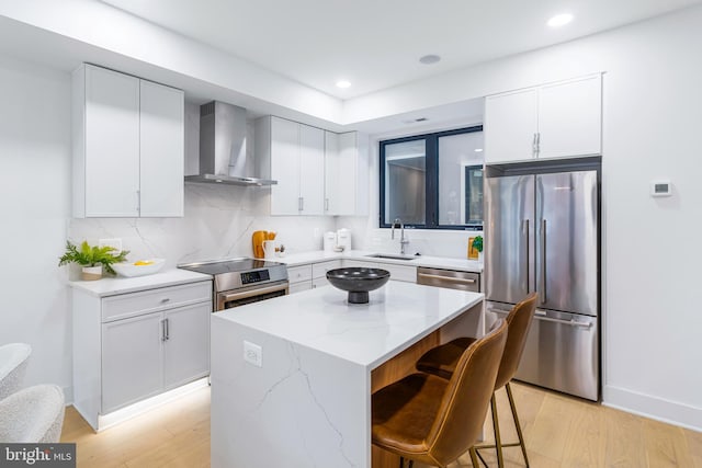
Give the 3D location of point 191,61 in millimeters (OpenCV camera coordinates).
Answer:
(-1211, -1307, 2818)

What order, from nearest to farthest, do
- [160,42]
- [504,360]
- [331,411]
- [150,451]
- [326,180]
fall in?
1. [331,411]
2. [504,360]
3. [150,451]
4. [160,42]
5. [326,180]

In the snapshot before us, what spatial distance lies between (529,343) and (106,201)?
340 centimetres

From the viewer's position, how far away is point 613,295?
2.75 m

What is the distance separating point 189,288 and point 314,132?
7.58ft

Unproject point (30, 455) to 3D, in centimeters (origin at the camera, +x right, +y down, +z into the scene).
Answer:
(-78, 54, 91)

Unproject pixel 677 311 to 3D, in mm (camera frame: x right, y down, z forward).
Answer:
(2222, 530, 2529)

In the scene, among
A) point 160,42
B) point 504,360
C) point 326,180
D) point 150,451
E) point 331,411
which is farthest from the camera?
point 326,180

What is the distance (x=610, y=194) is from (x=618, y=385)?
141 centimetres

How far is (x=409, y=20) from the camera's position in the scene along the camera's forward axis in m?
2.60

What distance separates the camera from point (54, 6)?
217 cm

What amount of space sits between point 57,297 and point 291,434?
2.34 m

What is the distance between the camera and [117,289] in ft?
7.97

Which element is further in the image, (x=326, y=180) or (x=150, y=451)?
(x=326, y=180)

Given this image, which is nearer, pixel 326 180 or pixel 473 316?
pixel 473 316

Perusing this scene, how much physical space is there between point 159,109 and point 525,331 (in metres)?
2.97

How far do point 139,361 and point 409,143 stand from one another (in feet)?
11.9

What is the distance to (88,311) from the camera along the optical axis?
2.54 meters

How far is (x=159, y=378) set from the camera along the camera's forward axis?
8.84 ft

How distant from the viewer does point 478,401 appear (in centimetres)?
125

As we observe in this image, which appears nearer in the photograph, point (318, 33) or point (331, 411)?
point (331, 411)

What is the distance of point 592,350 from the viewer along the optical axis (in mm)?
2748

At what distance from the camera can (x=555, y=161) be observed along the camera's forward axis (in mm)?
3195
